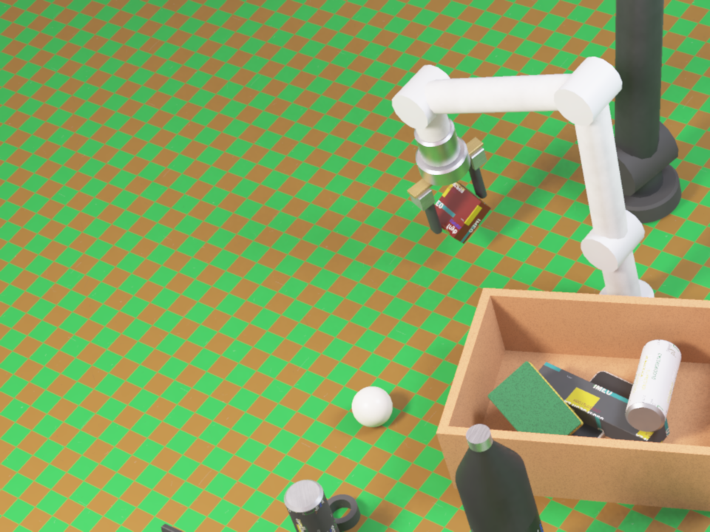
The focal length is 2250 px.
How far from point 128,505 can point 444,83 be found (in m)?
0.742

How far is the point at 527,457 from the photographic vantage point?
2.960 metres

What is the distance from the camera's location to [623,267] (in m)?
3.107

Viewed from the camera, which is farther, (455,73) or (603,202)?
(455,73)

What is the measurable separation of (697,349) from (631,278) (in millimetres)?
136

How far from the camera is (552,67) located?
3605mm

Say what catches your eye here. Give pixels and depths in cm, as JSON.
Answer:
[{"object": "sponge", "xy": [533, 404], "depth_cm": 303.6}, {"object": "can", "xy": [653, 386], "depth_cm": 299.2}]

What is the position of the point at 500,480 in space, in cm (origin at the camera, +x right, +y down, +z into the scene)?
(17.6, 26.0, 272.7)

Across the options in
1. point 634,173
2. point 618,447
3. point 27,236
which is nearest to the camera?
point 618,447

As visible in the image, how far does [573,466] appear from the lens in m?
2.948

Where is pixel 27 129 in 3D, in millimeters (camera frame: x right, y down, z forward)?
(-553, -230, 3804)

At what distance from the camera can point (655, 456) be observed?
2882mm

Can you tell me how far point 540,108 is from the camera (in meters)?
2.939

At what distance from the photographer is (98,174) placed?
144.98 inches

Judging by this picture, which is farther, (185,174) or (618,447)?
(185,174)

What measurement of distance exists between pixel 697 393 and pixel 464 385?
0.323 metres

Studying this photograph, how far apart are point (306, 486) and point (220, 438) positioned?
307mm

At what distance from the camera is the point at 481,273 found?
3.327 metres
